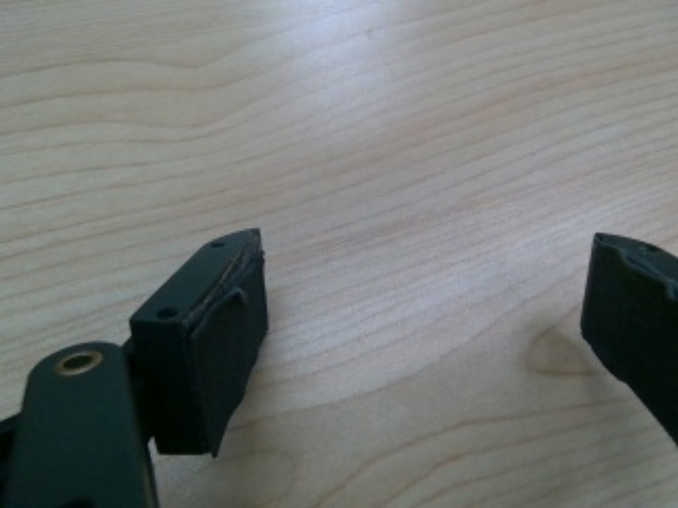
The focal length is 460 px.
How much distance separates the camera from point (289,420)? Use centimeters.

9.6 centimeters

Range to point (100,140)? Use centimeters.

13.3 centimeters

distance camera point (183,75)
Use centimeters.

14.5 centimeters

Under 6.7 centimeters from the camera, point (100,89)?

No

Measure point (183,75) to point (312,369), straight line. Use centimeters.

10.0 centimeters

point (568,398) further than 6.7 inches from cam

No

